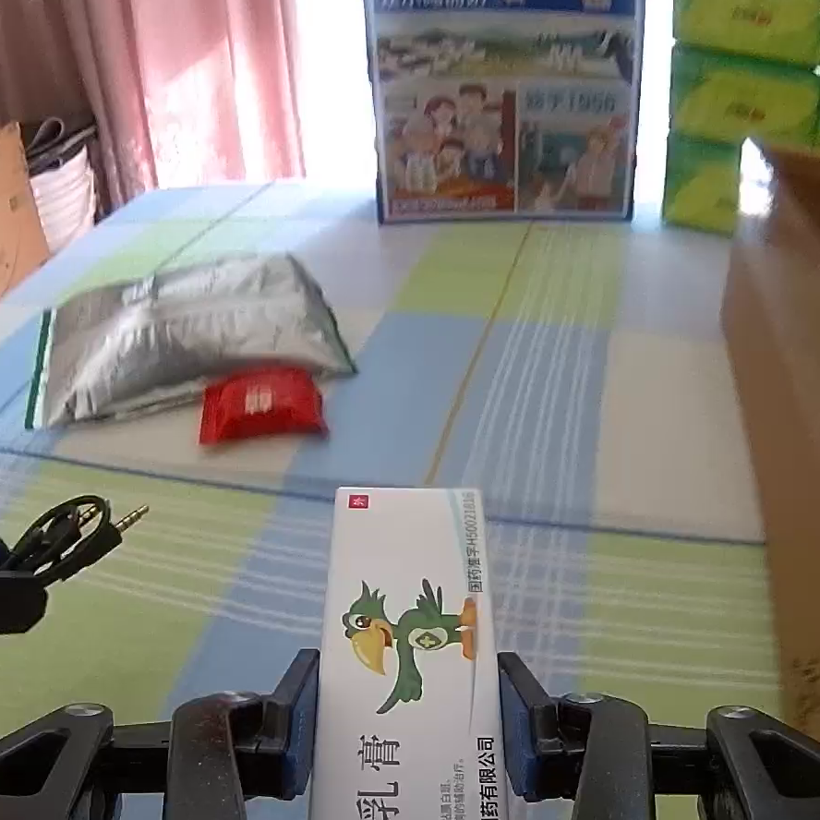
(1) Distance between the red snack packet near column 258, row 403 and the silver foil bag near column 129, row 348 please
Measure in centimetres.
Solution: ~9.0 centimetres
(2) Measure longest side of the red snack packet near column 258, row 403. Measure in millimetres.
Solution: ~65 millimetres
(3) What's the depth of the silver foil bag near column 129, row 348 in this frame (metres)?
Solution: ~0.361 metres
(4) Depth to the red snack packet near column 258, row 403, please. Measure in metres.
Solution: ~0.343 metres
